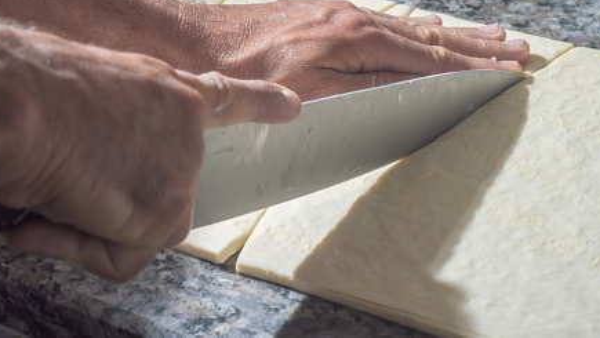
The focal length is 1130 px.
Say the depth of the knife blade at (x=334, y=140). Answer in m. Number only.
0.567
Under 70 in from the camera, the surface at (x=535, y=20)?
Yes.
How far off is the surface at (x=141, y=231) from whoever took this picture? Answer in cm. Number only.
46.1
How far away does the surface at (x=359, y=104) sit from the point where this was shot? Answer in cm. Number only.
57.0
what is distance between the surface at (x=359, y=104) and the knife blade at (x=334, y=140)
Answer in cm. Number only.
2.2
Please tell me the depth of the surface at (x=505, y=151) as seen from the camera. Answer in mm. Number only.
618
